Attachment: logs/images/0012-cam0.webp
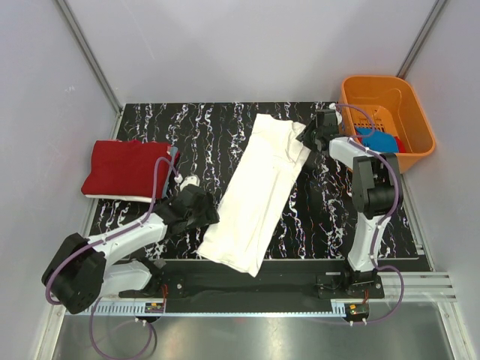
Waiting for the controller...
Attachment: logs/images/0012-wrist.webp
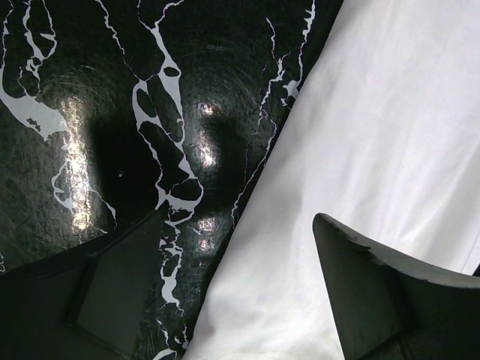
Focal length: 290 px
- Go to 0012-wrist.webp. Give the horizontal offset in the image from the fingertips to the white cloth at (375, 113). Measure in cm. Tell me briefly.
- Probably 8.4 centimetres to the right.
